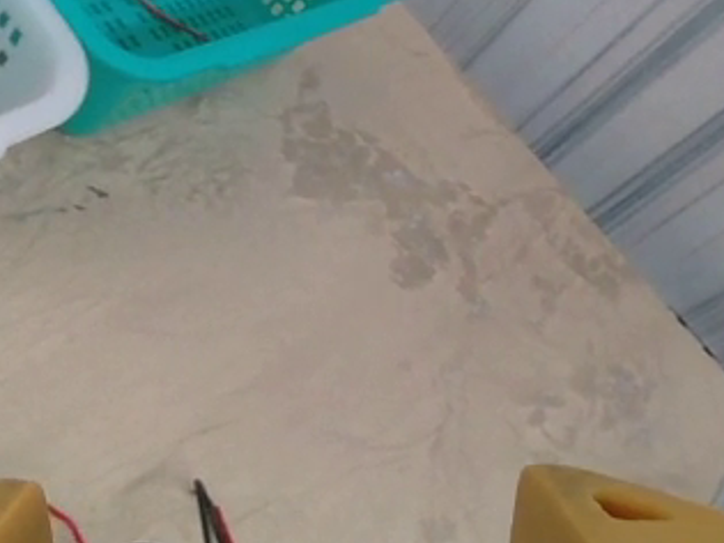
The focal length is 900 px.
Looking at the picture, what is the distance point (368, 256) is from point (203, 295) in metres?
0.12

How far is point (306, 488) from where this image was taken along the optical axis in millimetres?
459

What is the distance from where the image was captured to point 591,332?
654mm

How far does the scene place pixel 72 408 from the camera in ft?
1.34

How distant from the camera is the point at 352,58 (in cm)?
66.3

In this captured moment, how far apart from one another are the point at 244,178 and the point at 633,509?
47.0 centimetres

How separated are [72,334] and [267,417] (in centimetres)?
10.9

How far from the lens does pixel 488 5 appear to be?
0.78 m

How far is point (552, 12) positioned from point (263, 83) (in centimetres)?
28.7

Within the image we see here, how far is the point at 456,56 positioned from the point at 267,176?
0.33 metres

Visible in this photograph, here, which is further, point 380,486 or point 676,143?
point 676,143

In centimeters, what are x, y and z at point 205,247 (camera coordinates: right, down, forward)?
(-8.8, -1.4, 49.7)

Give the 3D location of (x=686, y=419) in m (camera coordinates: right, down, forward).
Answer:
(0.224, 0.101, 0.664)

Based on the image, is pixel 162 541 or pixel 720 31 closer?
pixel 162 541

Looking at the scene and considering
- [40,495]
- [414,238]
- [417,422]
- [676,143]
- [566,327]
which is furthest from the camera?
[676,143]

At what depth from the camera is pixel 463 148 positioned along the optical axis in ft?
2.23

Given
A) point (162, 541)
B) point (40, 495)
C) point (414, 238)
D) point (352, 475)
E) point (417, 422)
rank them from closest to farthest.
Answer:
1. point (40, 495)
2. point (162, 541)
3. point (352, 475)
4. point (417, 422)
5. point (414, 238)

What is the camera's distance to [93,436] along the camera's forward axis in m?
0.41

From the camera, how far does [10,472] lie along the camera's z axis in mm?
378

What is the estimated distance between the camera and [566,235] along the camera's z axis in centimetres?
69.6

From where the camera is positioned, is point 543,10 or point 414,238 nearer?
point 414,238

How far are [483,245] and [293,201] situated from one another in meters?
0.15

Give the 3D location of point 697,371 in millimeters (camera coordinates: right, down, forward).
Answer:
(246, 72, 701)
